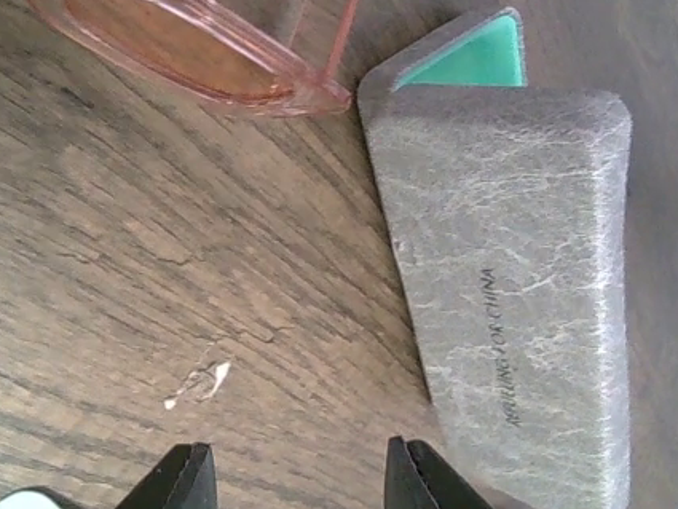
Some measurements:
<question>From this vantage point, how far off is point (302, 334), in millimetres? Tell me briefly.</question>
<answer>From where the picture was taken, point (302, 334) is about 213 mm away.</answer>
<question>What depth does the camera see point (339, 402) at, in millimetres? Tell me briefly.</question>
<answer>Point (339, 402) has a depth from the camera of 237 mm.</answer>
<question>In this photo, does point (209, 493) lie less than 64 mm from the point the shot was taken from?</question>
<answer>No.</answer>
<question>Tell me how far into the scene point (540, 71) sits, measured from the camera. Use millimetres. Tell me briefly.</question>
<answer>In camera coordinates, point (540, 71) has a depth of 263 mm.</answer>
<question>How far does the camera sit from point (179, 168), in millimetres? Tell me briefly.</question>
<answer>The distance from the camera to point (179, 168) is 164 mm.</answer>
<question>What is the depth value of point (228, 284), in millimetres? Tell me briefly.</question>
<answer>The distance from the camera to point (228, 284) is 186 mm.</answer>
